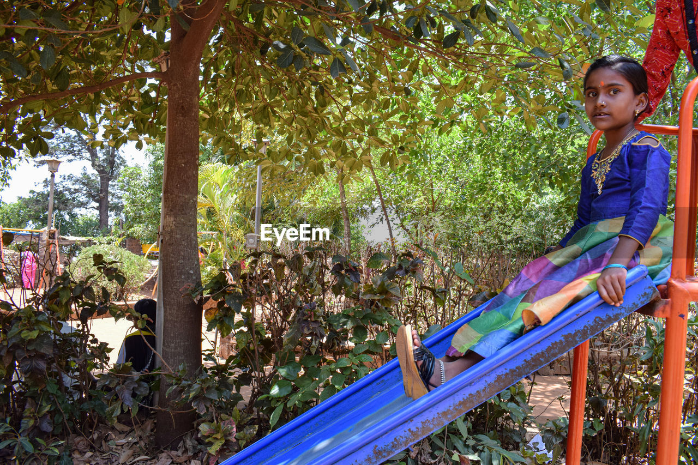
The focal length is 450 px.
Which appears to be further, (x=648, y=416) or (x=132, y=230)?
(x=132, y=230)

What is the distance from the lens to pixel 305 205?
14742mm

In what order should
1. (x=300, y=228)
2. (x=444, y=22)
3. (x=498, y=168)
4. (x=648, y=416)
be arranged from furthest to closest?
(x=300, y=228) → (x=498, y=168) → (x=444, y=22) → (x=648, y=416)

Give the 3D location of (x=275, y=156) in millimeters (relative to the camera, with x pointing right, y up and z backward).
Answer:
(-639, 666, -3957)

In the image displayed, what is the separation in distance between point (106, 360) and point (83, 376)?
16 cm

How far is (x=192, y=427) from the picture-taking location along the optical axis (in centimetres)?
254

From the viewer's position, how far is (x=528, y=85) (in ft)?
10.0

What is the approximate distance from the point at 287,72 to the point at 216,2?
0.93m

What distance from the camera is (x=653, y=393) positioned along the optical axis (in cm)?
228

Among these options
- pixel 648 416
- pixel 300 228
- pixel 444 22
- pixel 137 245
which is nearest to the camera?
pixel 648 416

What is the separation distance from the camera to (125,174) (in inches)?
962

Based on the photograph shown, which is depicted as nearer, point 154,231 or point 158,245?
point 158,245

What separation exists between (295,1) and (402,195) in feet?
33.6

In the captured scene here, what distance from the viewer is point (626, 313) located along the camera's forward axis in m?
1.42

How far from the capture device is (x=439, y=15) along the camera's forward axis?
2113 millimetres

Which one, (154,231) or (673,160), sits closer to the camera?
(673,160)

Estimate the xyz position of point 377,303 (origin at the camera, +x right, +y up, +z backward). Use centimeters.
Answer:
(15, -37, -239)

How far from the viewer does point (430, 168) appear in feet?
31.4

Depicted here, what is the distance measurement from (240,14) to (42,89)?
1.57m

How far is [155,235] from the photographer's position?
81.9 ft

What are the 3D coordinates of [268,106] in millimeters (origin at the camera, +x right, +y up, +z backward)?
(-643, 1007, -3629)

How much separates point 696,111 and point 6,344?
5871 mm

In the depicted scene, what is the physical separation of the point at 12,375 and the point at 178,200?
1346mm
